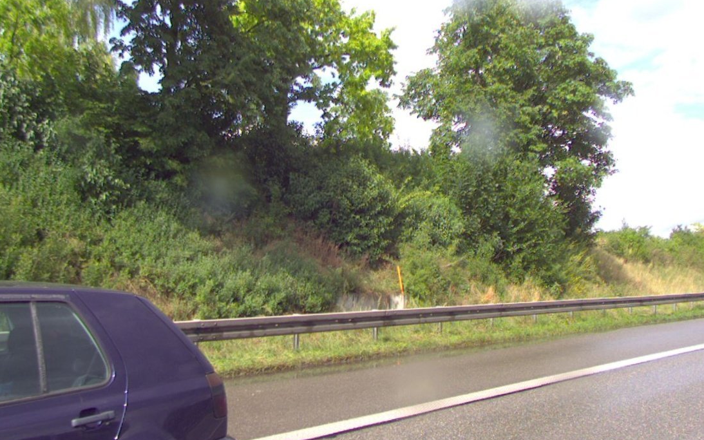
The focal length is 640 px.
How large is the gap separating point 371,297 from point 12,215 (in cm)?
919

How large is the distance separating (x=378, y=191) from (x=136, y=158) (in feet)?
22.3

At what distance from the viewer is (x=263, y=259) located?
14.3 metres

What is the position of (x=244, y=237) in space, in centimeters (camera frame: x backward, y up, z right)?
(-1571, -41, -268)

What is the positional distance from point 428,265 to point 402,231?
2.57 metres

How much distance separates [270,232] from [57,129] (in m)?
5.55

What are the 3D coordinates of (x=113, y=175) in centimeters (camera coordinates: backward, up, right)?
(-1406, 98, -538)

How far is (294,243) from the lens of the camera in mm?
15858

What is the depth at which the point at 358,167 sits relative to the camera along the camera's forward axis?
19.0 m

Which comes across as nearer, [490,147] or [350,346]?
[350,346]

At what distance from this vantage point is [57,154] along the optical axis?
45.3ft

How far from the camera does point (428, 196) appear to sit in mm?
21801

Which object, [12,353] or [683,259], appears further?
[683,259]

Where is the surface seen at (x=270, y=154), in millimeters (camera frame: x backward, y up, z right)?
(-19199, 1882, -2472)

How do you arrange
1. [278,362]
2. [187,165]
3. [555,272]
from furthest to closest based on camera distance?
[555,272], [187,165], [278,362]

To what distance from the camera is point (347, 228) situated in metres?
18.3

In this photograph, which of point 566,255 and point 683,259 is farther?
point 683,259

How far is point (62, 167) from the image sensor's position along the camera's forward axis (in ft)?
44.5

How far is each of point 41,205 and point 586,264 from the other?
21.4 metres

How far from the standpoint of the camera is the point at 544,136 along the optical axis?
97.0ft

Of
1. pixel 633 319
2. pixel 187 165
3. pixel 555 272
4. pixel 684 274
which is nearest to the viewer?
pixel 187 165

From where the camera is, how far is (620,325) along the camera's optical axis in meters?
18.2

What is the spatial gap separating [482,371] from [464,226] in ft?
39.7
